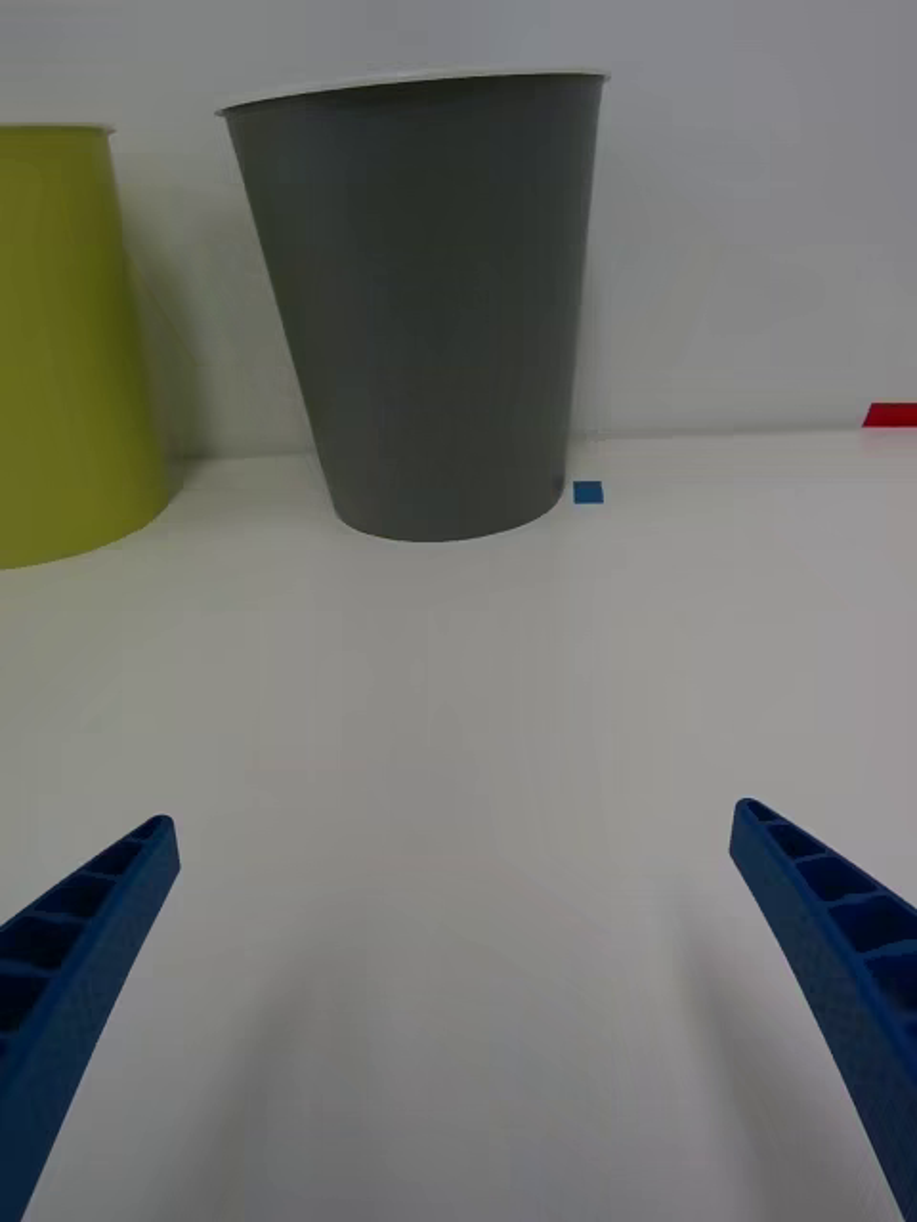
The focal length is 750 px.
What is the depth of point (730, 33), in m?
0.44
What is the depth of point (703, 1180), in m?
0.17
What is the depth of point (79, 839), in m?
0.26
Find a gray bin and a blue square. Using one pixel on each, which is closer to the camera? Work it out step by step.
Gray bin: pixel (428, 287), depth ≈ 35.9 cm
Blue square: pixel (581, 489), depth ≈ 50.1 cm
Comparison: 35.9 < 50.1
Closer to the camera: gray bin
